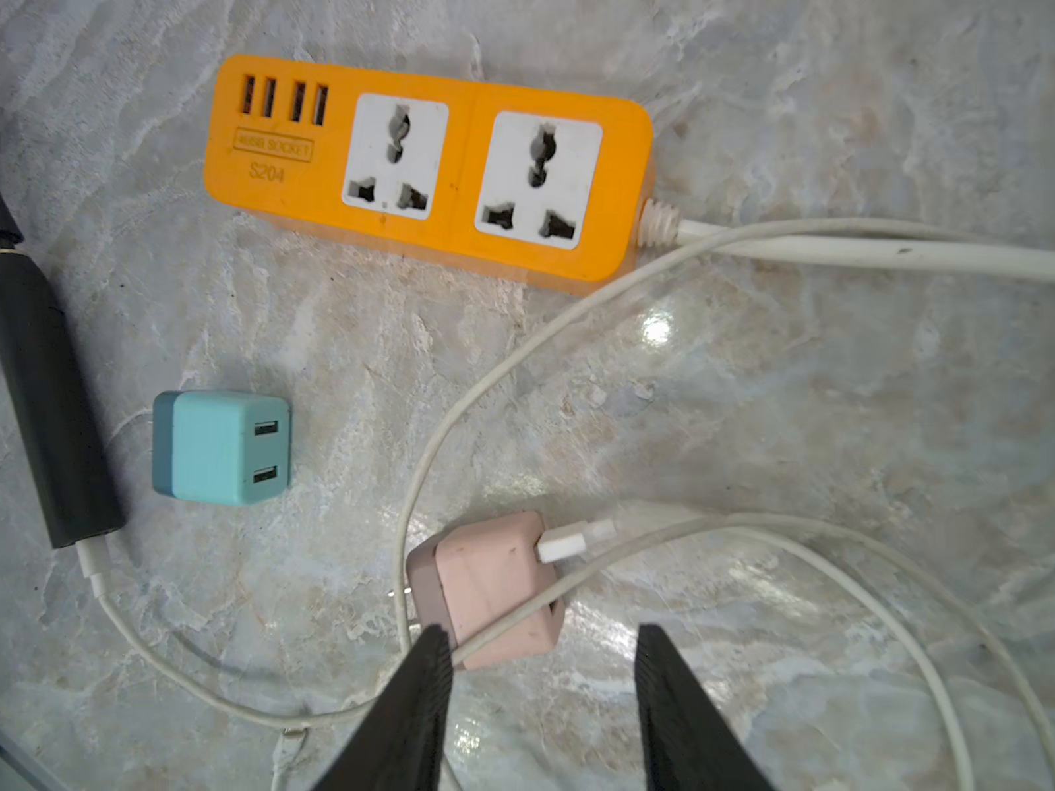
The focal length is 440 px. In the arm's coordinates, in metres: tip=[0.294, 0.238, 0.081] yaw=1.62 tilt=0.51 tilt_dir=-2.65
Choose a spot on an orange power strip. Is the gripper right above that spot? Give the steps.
Orange power strip: pixel (490, 179)
Going straight down, the gripper lands at: (595, 541)
Offset right in the image: about -0.029 m
Offset up in the image: about 0.113 m
Image right, in the arm's axes = (cos(yaw), sin(yaw)) = (cos(1.62), sin(1.62)) = (-0.049, 0.999)
Image up, in the arm's axes = (-sin(yaw), cos(yaw)) = (-0.999, -0.049)
Move = offset right * image right + offset up * image up = -0.029 * (-0.049, 0.999) + 0.113 * (-0.999, -0.049) = (-0.111, -0.035) m
Goal = tip + move = (0.294, 0.238) + (-0.111, -0.035) = (0.183, 0.203) m
Length of the move = sqrt((-0.111)^2 + (-0.035)^2) = 0.116 m
Lined up (within 0.02 m)? 0.116 >= 0.02, so no
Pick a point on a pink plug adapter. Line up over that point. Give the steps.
Pink plug adapter: pixel (477, 569)
Going straight down, the gripper lands at: (595, 541)
Offset right in the image: about -0.036 m
Offset up in the image: about -0.003 m
Image right, in the arm's axes = (cos(yaw), sin(yaw)) = (cos(1.62), sin(1.62)) = (-0.049, 0.999)
Image up, in the arm's axes = (-sin(yaw), cos(yaw)) = (-0.999, -0.049)
Move = offset right * image right + offset up * image up = -0.036 * (-0.049, 0.999) + (-0.003) * (-0.999, -0.049) = (0.005, -0.036) m
Goal = tip + move = (0.294, 0.238) + (0.005, -0.036) = (0.299, 0.202) m
Length of the move = sqrt(0.005^2 + (-0.036)^2) = 0.036 m
Already lined up (within 0.02 m)? 0.036 >= 0.02, so no
